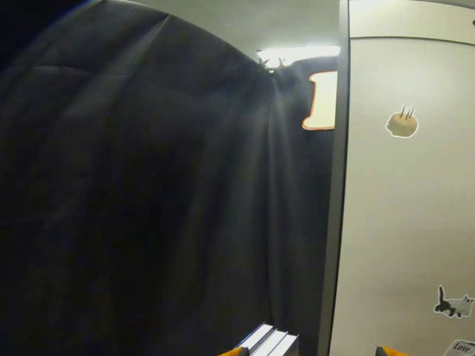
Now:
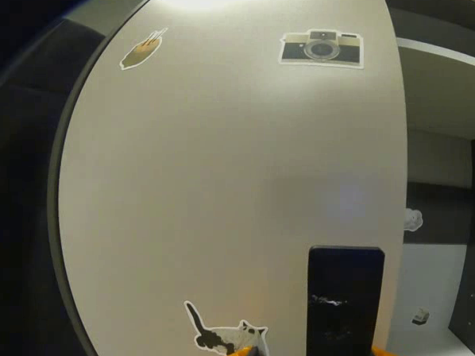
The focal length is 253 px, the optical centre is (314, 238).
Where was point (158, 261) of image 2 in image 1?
[431, 267]
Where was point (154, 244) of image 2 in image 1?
[431, 258]
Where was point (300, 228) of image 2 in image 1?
out of view
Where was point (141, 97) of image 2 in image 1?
[419, 170]
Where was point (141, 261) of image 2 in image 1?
[419, 266]
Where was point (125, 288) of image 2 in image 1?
[399, 281]
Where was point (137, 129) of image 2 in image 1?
[422, 192]
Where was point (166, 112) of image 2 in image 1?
[441, 187]
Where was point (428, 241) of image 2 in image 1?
out of view
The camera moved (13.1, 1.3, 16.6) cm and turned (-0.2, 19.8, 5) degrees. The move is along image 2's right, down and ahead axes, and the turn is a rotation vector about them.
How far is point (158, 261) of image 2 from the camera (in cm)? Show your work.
Same point in image 1: (431, 267)
Lens distortion: too large to triangulate
Depth ≈ 13.0 cm
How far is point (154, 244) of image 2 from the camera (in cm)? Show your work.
Same point in image 1: (431, 258)
Lens distortion: too large to triangulate
Depth ≈ 12.9 cm
